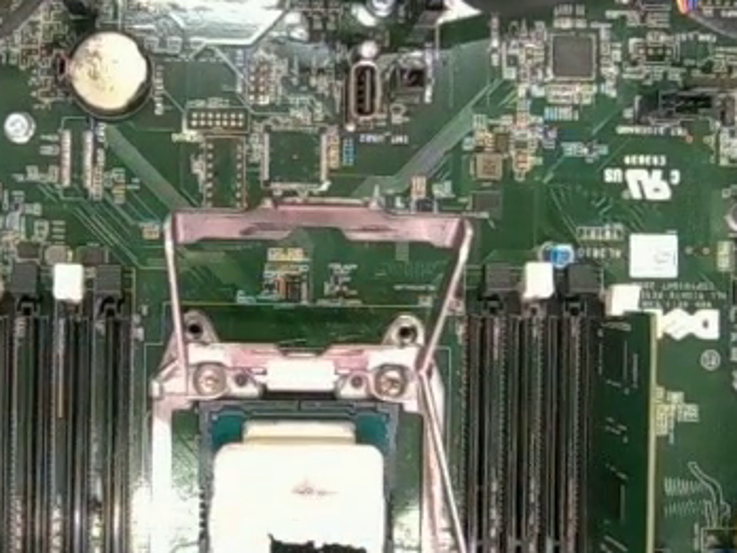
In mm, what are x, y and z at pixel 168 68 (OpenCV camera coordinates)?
(-53, -55, 219)

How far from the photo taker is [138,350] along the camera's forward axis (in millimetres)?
217

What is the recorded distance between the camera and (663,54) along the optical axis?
0.780 feet

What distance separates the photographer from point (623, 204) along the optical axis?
0.236 metres

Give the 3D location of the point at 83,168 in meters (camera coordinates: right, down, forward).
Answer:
(-0.075, -0.029, 0.215)

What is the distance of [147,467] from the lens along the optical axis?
0.217 m

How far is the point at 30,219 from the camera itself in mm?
214

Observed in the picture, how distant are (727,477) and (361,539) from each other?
103mm

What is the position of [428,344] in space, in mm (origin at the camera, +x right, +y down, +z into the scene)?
(15, 18, 225)

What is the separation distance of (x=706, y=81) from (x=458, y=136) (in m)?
0.069

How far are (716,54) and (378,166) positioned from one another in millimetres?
99

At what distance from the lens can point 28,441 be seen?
212 millimetres

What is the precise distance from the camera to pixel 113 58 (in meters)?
0.210

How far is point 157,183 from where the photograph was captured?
21.8 cm

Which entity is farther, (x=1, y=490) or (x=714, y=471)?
(x=714, y=471)

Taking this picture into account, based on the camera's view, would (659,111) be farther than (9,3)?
Yes

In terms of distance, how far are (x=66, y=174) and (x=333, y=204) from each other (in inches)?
2.81

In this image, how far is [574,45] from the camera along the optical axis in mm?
234

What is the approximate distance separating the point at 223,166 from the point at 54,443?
0.086m

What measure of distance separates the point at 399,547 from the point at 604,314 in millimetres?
81
